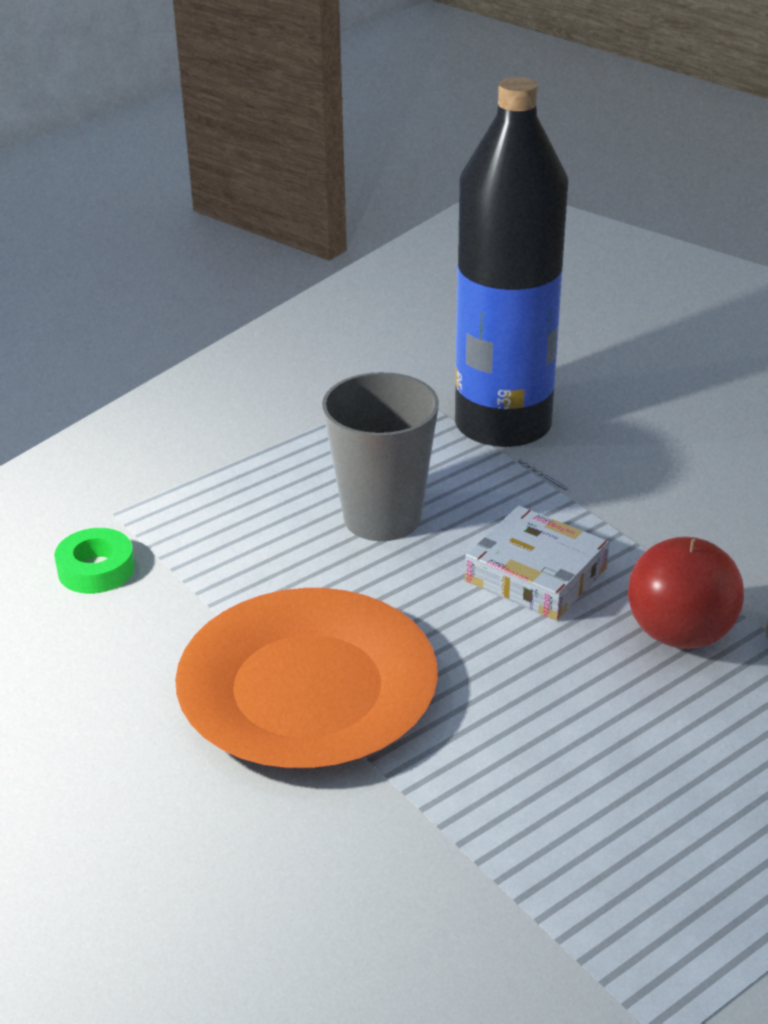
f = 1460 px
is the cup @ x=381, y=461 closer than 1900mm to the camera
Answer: Yes.
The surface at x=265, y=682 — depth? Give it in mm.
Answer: 1042
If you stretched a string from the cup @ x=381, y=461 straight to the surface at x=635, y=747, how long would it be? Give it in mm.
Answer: 292
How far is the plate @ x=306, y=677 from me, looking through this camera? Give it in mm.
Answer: 1046
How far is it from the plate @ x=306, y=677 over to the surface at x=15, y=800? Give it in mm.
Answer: 218
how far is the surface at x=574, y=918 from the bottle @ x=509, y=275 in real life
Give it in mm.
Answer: 533
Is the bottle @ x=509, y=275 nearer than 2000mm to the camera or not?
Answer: Yes.
